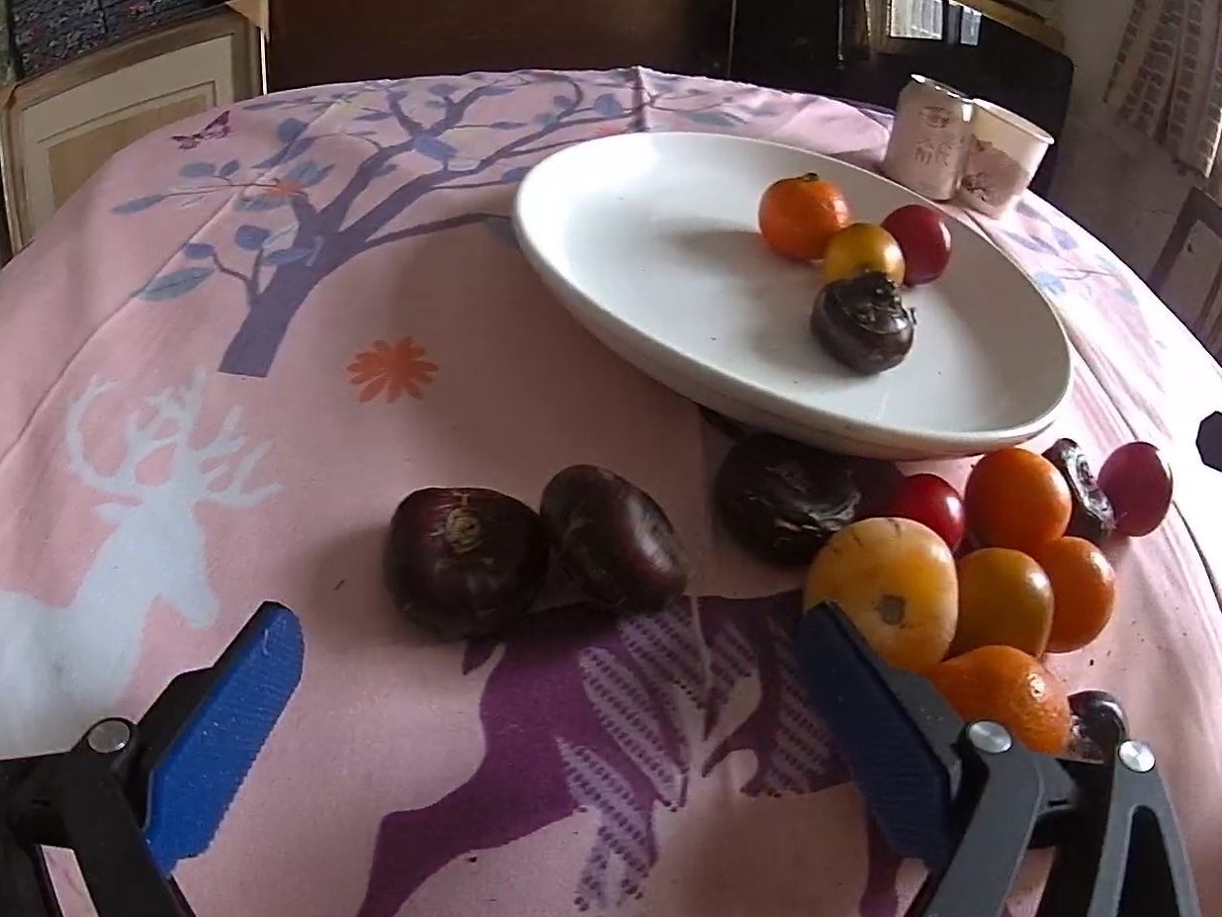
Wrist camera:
Which way must the dark purple fruit near (465,555) move to reach the dark brown fruit near (783,497), left or right?
Answer:
right
For the yellow fruit near (888,573) to end up at the white plate near (641,229), does it shift right or left?
Answer:
left
Answer farther or closer: relative to the camera, which way must the yellow fruit near (888,573) move to reach the white plate near (641,229)?
Answer:
farther
